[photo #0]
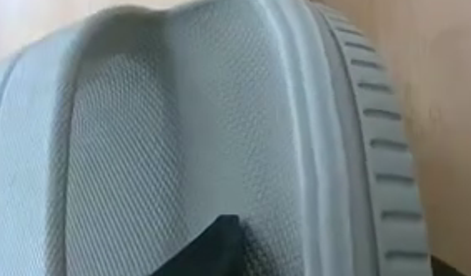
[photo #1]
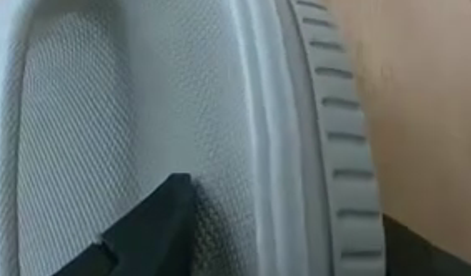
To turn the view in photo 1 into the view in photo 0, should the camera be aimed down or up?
Up
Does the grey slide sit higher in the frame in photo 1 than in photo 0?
Yes
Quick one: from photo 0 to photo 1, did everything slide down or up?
Up
